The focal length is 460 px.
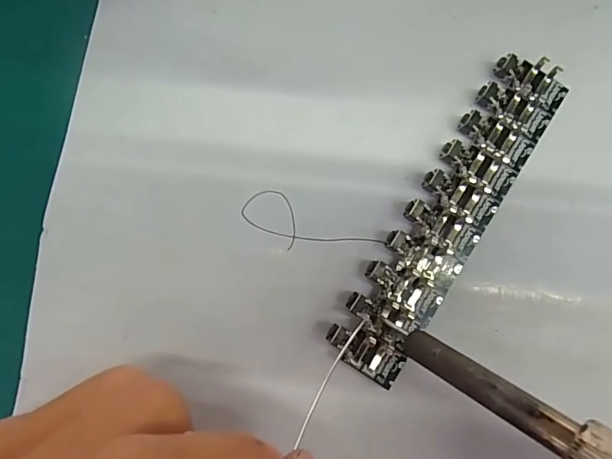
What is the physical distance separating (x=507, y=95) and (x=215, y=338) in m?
0.12

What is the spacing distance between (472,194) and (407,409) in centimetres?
6.7

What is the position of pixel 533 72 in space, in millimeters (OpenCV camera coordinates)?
(73, -50, 147)

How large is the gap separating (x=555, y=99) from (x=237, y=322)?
0.405ft

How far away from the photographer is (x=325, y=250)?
144 mm

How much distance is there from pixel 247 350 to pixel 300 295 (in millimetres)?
23

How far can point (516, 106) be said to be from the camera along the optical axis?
145mm

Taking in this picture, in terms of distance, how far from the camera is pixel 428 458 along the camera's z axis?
0.432 feet

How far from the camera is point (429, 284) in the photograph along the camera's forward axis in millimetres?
139

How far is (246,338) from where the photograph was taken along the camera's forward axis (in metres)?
0.14

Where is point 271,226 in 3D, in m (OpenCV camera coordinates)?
(-0.011, -0.001, 0.145)

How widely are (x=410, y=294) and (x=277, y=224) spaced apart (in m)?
0.05

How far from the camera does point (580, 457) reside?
0.289 feet

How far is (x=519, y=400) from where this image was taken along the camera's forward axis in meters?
0.10

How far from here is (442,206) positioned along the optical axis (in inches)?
5.58

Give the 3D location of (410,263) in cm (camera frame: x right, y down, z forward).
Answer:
(3.2, 1.0, 13.9)

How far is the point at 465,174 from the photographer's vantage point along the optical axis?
14.2 cm

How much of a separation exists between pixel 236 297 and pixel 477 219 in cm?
7.9
